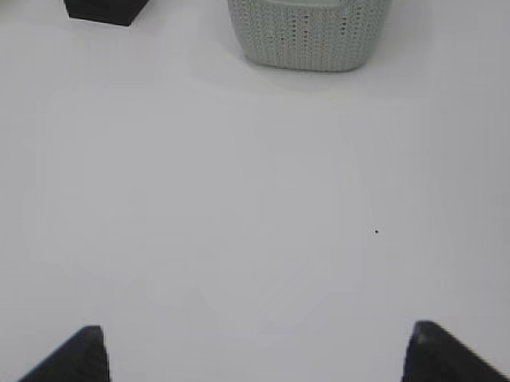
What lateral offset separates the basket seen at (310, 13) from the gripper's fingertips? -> Right by 54 millimetres
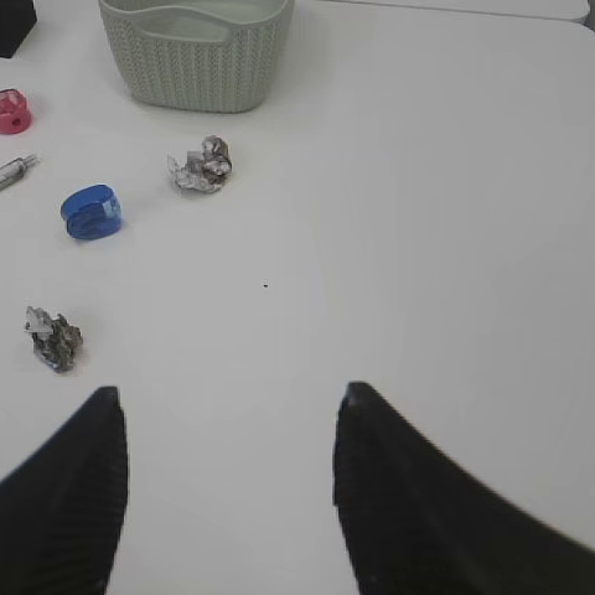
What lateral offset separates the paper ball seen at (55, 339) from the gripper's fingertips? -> Left by 101 millimetres
